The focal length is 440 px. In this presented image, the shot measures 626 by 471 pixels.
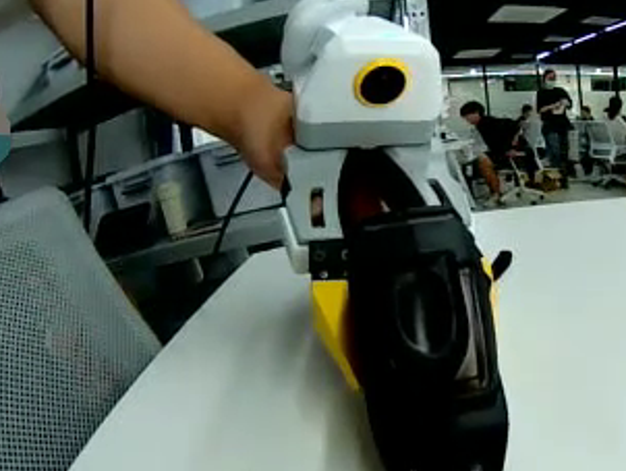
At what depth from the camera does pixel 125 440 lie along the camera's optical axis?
20.4 cm

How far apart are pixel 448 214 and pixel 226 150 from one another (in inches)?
49.20

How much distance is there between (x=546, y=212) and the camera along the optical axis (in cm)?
48.3

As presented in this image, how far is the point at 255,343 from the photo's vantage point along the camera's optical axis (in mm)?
289

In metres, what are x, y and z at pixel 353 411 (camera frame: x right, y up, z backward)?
(0.015, -0.077, -0.184)

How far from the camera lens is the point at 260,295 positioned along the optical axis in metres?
0.40

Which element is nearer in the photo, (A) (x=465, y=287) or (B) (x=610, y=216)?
(A) (x=465, y=287)

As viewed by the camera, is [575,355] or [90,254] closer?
[575,355]

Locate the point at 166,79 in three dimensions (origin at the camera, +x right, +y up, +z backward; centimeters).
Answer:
(-12.0, 11.9, -31.4)

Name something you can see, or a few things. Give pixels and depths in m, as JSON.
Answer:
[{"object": "tape measure", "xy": [425, 324], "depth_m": 0.117}]

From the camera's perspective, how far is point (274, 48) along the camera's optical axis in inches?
50.93

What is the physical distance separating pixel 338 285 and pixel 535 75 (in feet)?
19.85

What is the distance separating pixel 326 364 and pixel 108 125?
2.56m

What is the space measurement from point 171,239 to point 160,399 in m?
1.05

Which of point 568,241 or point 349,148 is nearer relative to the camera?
point 349,148

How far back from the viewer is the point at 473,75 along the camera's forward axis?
5387mm

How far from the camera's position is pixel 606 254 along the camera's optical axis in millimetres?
304

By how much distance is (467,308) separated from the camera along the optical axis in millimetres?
118
